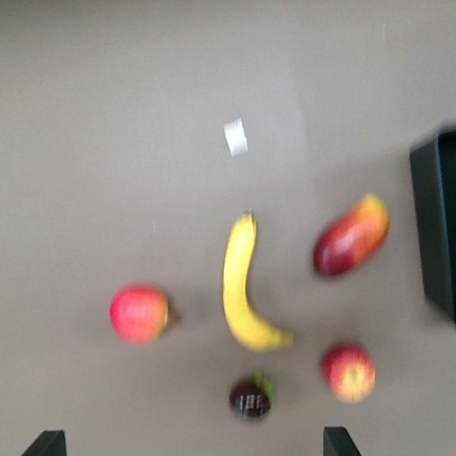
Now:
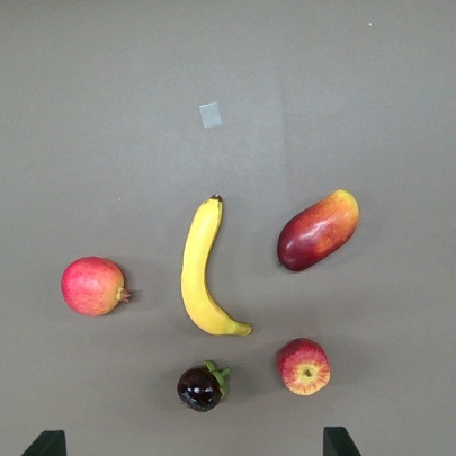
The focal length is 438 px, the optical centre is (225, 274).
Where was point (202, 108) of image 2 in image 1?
[226, 130]
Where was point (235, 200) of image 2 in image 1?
[268, 216]
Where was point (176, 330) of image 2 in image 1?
[221, 345]
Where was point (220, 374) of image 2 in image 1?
[268, 383]
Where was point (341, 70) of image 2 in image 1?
[359, 80]
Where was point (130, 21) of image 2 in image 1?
[149, 55]
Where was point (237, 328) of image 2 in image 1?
[280, 339]
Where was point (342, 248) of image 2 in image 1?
[375, 252]
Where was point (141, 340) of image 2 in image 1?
[188, 357]
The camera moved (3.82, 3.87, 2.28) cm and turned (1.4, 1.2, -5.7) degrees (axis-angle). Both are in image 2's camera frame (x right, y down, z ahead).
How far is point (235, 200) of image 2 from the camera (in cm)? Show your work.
Same point in image 1: (268, 216)
Lens distortion: small
Without the rotation = (268, 216) rotated by (-1.4, -1.2, 5.7) degrees = (264, 231)
Shift in y = 231 - 200 = 31 px
Pixels from centre = 231 - 274 = -43 px
Depth = (focal length · move down - pixels from centre · move ahead) / shift = (438 · 3.87 - (-43) · 2.28) / 31 = (1695.06 - (-98.04)) / 31 = 1793.1 / 31 = 57.8 cm
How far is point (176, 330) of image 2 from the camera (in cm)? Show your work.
Same point in image 1: (221, 345)
Lens distortion: small
Without the rotation = (221, 345) rotated by (-1.4, -1.2, 5.7) degrees = (204, 355)
Shift in x = 204 - 176 = 28 px
Pixels from centre = 204 - 225 = -21 px
Depth = (focal length · move right - pixels from centre · move ahead) / shift = (438 · 3.82 - (-21) · 2.28) / 28 = (1673.16 - (-47.88)) / 28 = 1721.04 / 28 = 61.5 cm
